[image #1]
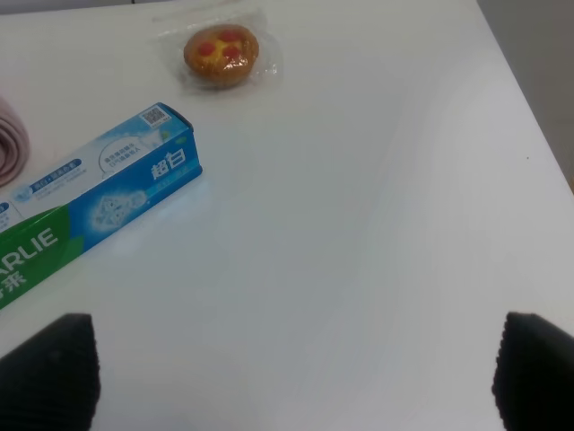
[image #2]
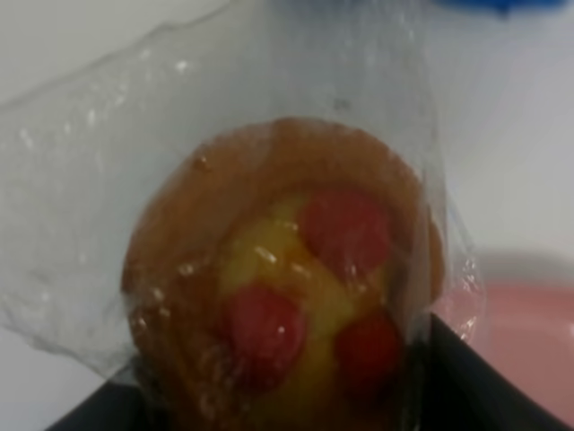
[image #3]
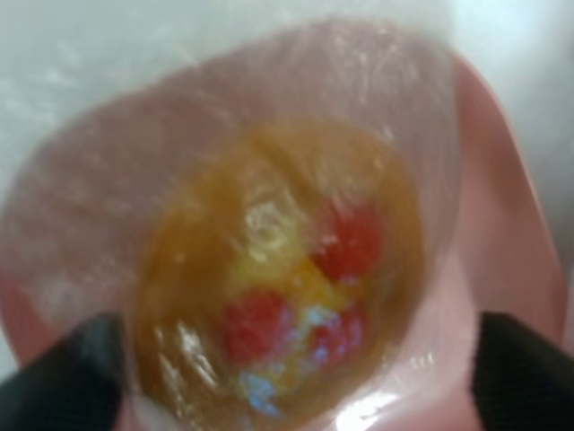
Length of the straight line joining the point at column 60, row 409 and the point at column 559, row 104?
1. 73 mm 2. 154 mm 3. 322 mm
2
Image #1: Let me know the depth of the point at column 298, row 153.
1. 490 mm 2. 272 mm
1
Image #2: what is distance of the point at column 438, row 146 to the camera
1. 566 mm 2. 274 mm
2
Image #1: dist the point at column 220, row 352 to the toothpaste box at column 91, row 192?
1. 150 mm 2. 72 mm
1
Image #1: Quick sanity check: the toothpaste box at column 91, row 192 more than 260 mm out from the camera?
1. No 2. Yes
2
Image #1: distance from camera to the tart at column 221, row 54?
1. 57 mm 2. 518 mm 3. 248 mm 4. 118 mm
2
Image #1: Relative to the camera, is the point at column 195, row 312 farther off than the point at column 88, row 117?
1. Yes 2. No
2
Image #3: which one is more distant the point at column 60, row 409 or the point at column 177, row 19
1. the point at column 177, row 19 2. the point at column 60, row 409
1
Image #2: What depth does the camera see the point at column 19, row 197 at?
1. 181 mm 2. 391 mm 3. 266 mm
3
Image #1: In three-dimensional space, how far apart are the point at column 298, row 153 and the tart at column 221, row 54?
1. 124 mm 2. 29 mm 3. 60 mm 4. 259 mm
1
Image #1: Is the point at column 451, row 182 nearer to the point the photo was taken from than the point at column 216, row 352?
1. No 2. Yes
1
